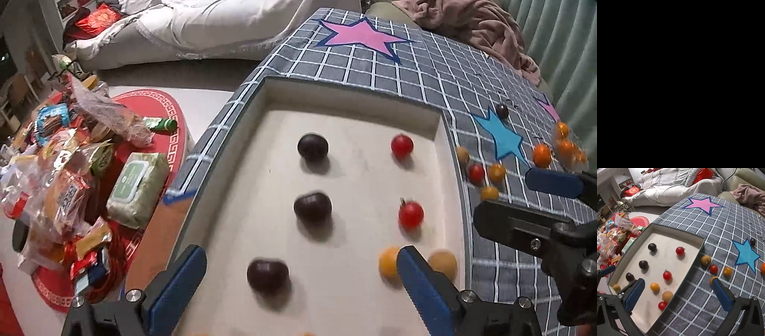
Operator: The cloth at (719, 232): how much farther than the point at (637, 313)? Reply in plain English.
Robot: 101 mm, approximately.
Operator: How far is the point at (644, 195) from me, looking through this camera? Reply in plain English.
Robot: 1190 mm, roughly.
Operator: checking depth order, the point at (616, 254) or the point at (654, 192) nearer the camera? Reply in plain English.
Robot: Should be the point at (616, 254).
